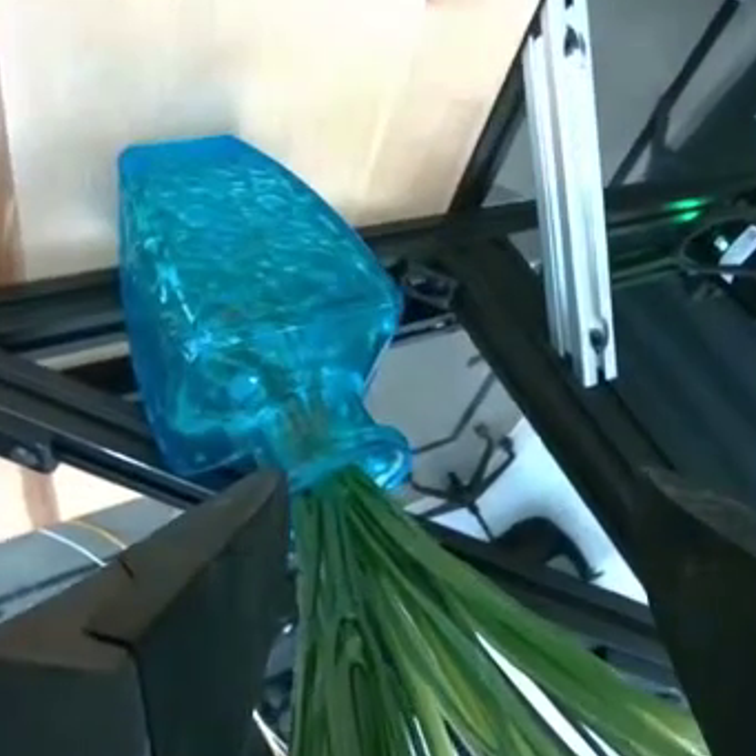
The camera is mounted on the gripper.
Under 3 centimetres from my fingertips to the green stems at (400, 619)?
A. Yes
B. No
Answer: B
